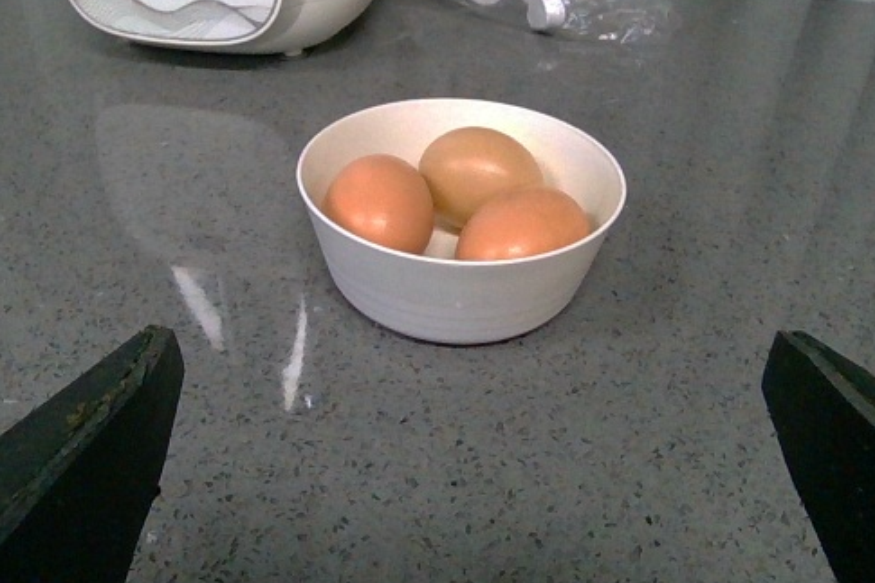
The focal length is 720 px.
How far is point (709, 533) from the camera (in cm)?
19.0
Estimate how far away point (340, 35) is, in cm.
52.8
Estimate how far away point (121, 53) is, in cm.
48.7
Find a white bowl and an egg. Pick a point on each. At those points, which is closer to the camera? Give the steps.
White bowl: pixel (430, 296), depth ≈ 22.7 cm
Egg: pixel (377, 197), depth ≈ 26.0 cm
Depths: 22.7 < 26.0
Closer: white bowl
